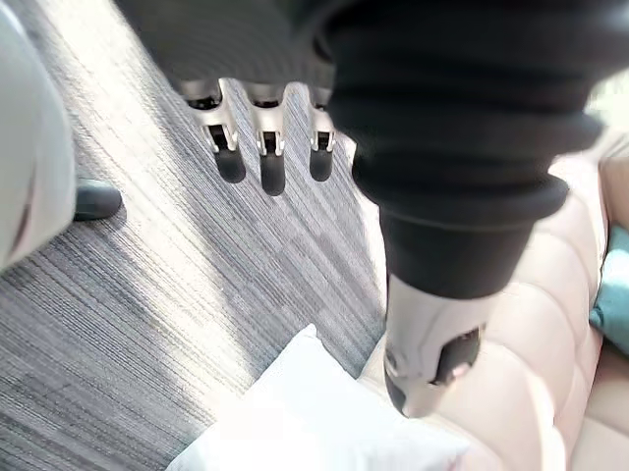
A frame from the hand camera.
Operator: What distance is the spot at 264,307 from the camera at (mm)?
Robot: 647mm
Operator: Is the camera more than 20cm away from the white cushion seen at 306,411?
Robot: yes
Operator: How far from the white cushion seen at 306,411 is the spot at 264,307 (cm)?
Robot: 21.9cm
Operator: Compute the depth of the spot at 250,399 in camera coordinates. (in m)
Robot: 0.602m
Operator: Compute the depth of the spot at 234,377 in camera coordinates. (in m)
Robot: 0.601m
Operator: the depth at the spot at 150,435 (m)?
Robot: 0.514m
